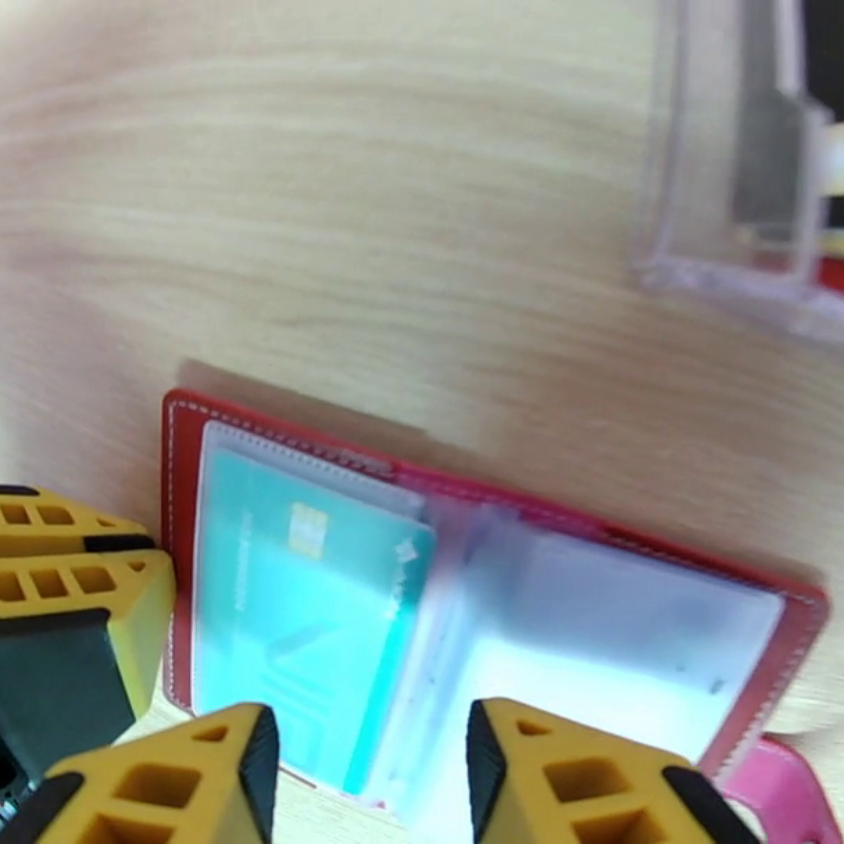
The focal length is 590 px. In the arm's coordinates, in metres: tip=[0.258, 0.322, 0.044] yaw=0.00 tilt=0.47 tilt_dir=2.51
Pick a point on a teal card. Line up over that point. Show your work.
Teal card: at (304, 612)
Where the gripper would land: (430, 642)
Error right in the picture ≈ -0.029 m
Error up in the picture ≈ 0.002 m
Picture right, in the arm's axes = (cos(yaw), sin(yaw)) = (cos(0.00), sin(0.00)) = (1.000, 0.000)
Picture up, in the arm's axes = (-sin(yaw), cos(yaw)) = (0.000, 1.000)
Move = error right · picture right + error up · picture up = -0.029 · (1.000, 0.000) + 0.002 · (0.000, 1.000) = (-0.029, 0.002) m
New position = tip + move = (0.258, 0.322) + (-0.029, 0.002) = (0.229, 0.324) m
Length of the move = √((-0.029)² + 0.002²) = 0.029 m
Lined up before moving (within 0.02 m)? 0.029 ≥ 0.02, so no
